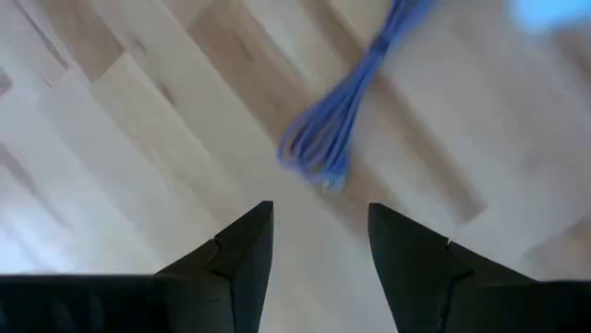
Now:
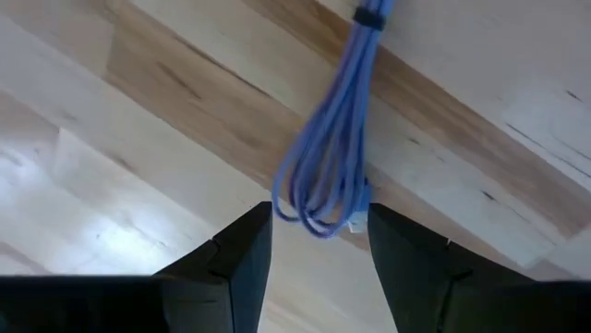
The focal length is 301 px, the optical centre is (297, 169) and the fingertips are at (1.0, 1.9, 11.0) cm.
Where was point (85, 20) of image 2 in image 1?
out of view
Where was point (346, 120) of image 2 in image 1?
[346, 106]
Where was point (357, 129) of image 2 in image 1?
[352, 113]
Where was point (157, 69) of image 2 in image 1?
[230, 36]
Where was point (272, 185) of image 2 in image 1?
[280, 139]
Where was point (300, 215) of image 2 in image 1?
[296, 161]
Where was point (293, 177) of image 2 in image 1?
[298, 135]
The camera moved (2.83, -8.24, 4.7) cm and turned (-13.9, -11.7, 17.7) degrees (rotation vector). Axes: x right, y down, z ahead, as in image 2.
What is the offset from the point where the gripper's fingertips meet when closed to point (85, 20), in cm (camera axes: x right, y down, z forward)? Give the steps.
In image 1: out of view, so can't triangulate
Estimated depth ~ 14.6 cm
Right of the camera ~ -10.5 cm
Down from the camera ~ -7.3 cm
From the fingertips = (right, down, depth) - fingertips = (-10.5, -7.3, 14.6) - (1.0, 1.9, 11.0) = (-11.5, -9.2, 3.6) cm
If I closed now, would that point be between the fingertips? no
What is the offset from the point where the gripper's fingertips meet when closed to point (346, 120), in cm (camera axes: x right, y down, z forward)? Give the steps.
In image 1: (346, 106)
Lens distortion: small
Without the rotation = (346, 106) rotated by (13.9, 11.7, -17.7) degrees = (382, -5)
Shift in y = -5 - 120 = -125 px
Pixels from centre = -5 - 169 = -174 px
Depth = (focal length * move down - pixels from centre * move ahead) / shift = (301 * (-8.24) - (-174) * 4.7) / (-125) = (-2480.24 - (-817.8)) / (-125) = -1662.44 / (-125) = 13.3 cm
Right of the camera = (x - centre x) * depth / focal length = (346 - 297) * 13.3 / 301 = 2.2 cm
Down from the camera = (y - centre y) * depth / focal length = (120 - 169) * 13.3 / 301 = -2.2 cm
From the fingertips = (right, down, depth) - fingertips = (2.2, -2.2, 13.3) - (1.0, 1.9, 11.0) = (1.2, -4.1, 2.3) cm
If I closed now, would that point be between the fingertips? no
